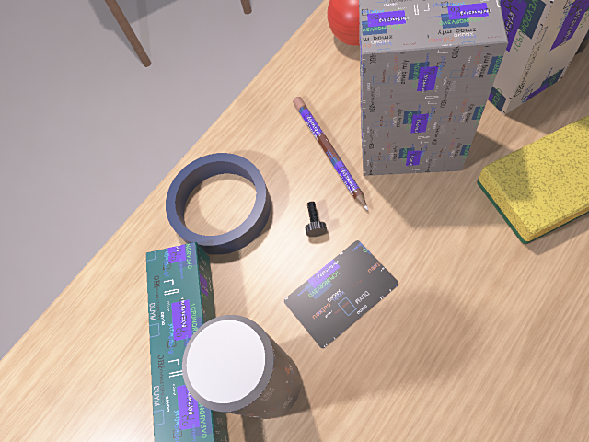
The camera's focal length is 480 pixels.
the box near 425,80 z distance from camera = 0.331 metres
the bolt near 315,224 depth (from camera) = 0.420 metres
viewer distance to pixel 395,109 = 0.360 metres
